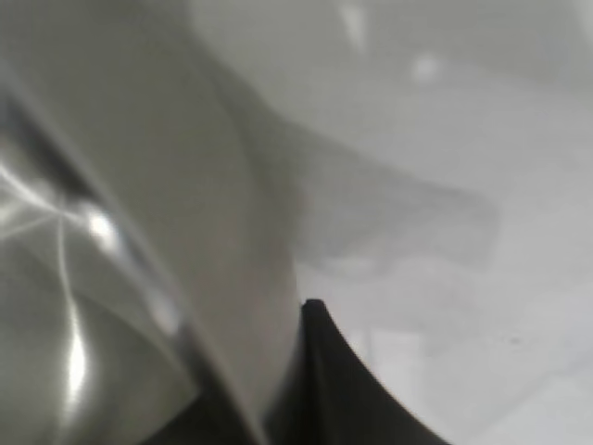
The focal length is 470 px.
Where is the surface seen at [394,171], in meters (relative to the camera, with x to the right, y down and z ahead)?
(0.034, -0.015, 0.169)

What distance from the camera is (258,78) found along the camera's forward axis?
16.8 centimetres

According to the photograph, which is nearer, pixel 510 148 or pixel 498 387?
pixel 510 148

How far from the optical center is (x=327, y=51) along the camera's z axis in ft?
0.526

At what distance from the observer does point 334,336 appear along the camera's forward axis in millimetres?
102

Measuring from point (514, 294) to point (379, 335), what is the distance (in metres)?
0.055

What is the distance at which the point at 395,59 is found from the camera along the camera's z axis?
156 millimetres

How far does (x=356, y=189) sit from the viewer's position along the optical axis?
0.576ft

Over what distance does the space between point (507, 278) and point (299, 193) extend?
8.2 cm

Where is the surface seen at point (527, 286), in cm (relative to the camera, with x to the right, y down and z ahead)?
(8.2, 2.7, 17.1)

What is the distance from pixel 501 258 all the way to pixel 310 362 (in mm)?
105

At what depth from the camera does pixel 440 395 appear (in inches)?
7.83

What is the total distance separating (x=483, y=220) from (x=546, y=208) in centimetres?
2.0

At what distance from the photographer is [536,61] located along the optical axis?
0.145 m

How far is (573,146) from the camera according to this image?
151 millimetres

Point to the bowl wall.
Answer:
(168, 233)

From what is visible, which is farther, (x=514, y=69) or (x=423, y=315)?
(x=423, y=315)
